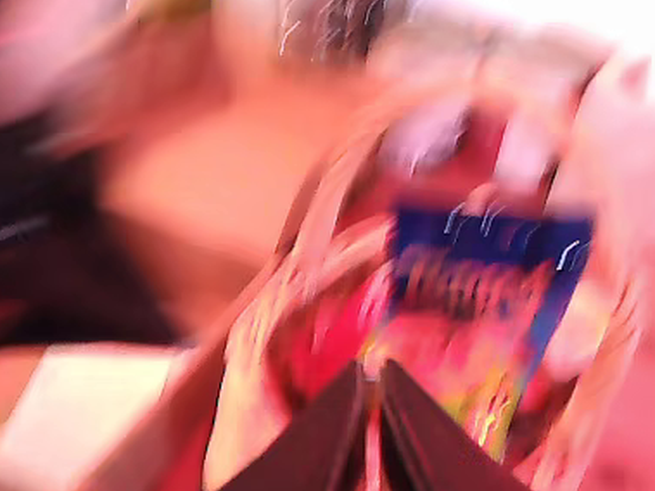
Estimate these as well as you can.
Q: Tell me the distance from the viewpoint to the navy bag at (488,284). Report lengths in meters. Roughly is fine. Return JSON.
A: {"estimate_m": 0.40}
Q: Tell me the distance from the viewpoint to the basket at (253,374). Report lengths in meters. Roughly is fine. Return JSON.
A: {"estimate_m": 0.36}
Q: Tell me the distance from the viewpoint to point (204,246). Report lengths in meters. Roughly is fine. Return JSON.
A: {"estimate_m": 0.53}
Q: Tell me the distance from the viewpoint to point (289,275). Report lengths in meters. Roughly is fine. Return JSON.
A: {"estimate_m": 0.41}
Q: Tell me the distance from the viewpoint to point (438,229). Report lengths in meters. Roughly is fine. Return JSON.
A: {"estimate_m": 0.41}
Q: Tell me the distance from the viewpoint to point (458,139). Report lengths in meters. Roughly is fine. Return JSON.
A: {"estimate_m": 0.73}
